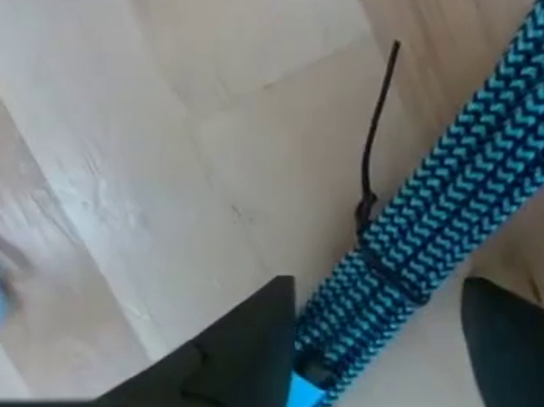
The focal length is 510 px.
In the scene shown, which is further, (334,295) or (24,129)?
(24,129)

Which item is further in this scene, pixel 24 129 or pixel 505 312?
pixel 24 129

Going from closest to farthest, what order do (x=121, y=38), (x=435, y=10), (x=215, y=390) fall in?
(x=215, y=390)
(x=435, y=10)
(x=121, y=38)

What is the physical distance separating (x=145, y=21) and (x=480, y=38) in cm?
6.2

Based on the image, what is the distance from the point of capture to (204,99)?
0.102m

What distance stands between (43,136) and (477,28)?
0.301 ft

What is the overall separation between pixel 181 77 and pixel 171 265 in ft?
0.133

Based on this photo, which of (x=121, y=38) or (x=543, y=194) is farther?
(x=121, y=38)

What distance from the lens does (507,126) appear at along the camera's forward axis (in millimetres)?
73

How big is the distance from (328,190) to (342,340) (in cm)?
2.8

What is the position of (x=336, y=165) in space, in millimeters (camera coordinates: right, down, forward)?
(12, -7, 96)

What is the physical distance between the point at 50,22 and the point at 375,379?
9.8 cm

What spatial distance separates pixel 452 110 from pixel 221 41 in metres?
0.044

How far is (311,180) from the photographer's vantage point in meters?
0.099

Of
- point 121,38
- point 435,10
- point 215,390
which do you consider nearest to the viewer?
point 215,390

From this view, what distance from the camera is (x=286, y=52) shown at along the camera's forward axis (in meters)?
0.094

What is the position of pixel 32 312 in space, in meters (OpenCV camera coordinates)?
(-0.059, 0.027, 0.136)

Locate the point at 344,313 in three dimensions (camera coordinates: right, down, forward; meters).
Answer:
(0.013, 0.020, 0.092)

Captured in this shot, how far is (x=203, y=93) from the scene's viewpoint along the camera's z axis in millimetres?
102

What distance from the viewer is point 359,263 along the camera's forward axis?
8.9cm

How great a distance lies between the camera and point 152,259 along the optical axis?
0.387 feet

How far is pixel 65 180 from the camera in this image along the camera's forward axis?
12.0 cm

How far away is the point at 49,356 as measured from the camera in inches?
5.45
